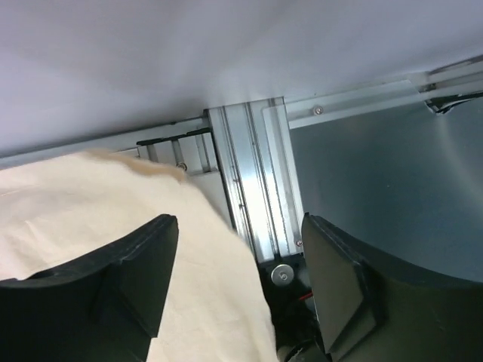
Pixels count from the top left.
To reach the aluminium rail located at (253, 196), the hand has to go right.
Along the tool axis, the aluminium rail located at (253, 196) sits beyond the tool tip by fourteen centimetres.
